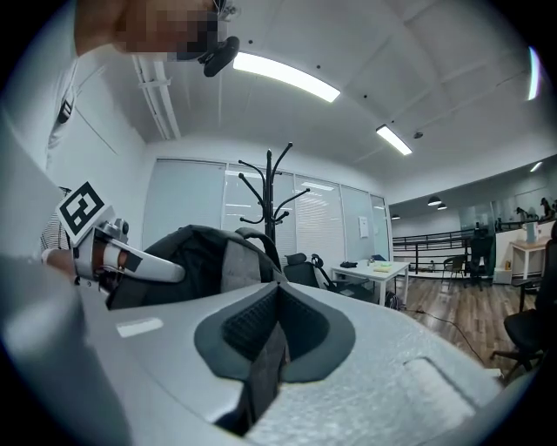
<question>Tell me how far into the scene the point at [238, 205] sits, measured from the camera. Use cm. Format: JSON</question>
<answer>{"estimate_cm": 172.6}</answer>
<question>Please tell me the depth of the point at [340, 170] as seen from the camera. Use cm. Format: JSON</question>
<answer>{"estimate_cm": 258.1}</answer>
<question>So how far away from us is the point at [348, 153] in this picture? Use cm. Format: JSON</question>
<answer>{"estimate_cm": 277.6}</answer>
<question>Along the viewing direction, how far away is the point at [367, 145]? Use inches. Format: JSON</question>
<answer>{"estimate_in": 100.6}</answer>
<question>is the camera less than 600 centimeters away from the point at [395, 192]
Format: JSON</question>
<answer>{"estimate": true}</answer>
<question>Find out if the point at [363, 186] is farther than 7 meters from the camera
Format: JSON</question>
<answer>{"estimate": false}</answer>
